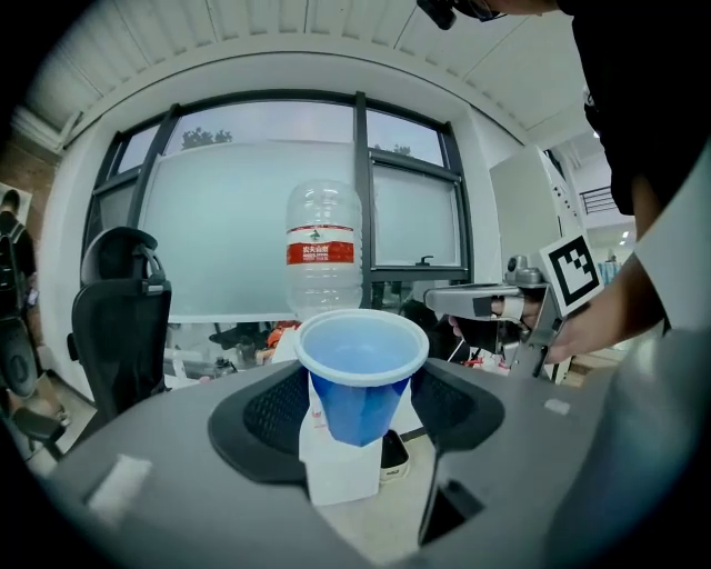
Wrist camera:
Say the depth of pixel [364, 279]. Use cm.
Its depth is about 97.4 cm.
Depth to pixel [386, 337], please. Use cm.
9.4 cm.
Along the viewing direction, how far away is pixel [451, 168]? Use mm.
The camera is 1228 mm from pixel [451, 168].
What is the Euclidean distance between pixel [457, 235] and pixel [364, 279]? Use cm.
About 90.1 cm.
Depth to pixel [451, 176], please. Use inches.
Somewhere near 45.0 in.
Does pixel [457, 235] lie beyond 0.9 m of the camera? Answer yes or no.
Yes
